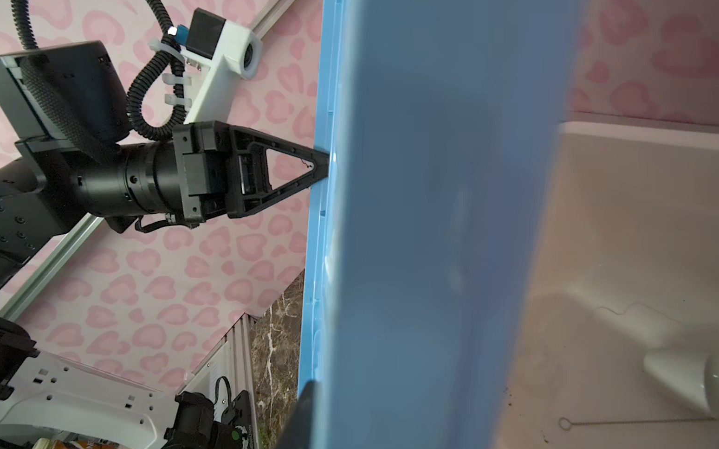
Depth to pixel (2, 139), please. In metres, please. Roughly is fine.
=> 0.52
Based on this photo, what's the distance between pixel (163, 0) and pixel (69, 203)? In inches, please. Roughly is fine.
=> 19
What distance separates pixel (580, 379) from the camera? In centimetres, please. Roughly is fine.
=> 31
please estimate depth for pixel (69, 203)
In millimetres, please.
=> 243
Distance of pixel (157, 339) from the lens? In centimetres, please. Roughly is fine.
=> 75
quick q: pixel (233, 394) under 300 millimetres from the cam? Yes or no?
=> No
